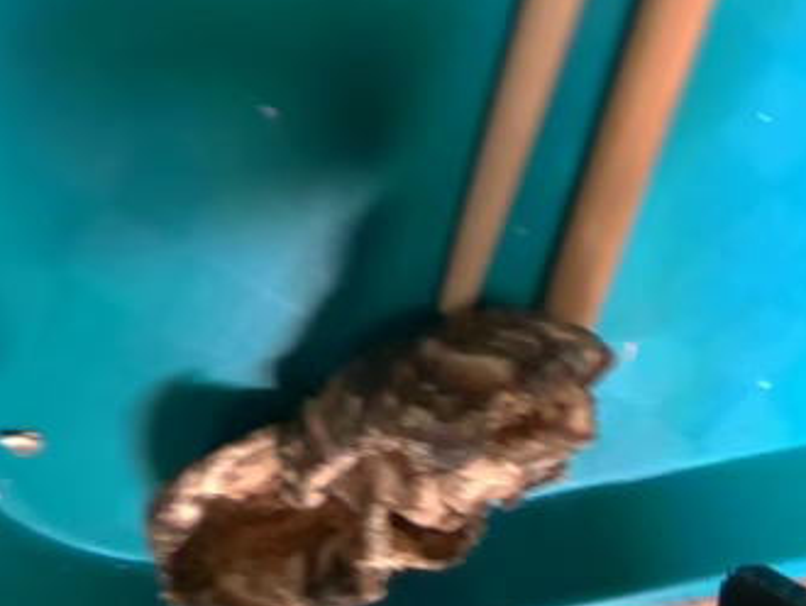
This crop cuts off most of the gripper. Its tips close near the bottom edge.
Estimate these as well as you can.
What's the forward offset of the brown food scrap at column 345, row 497 from the fingertips along the tool axis (cm)? Roughly 1.5cm.
